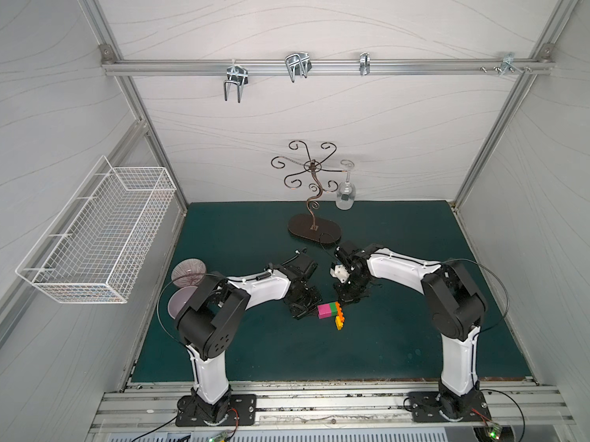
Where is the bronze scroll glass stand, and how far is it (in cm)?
(307, 227), 112.9 cm
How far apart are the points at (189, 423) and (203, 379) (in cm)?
25.8
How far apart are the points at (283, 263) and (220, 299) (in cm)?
25.8
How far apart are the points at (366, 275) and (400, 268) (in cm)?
11.7
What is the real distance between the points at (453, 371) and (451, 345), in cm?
9.1
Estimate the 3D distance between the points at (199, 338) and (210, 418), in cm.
31.9
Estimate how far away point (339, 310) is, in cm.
90.9
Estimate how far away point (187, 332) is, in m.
0.502
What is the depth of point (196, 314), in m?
0.506
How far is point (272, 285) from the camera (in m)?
0.617
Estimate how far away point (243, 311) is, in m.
0.506
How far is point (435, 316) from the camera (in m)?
0.550
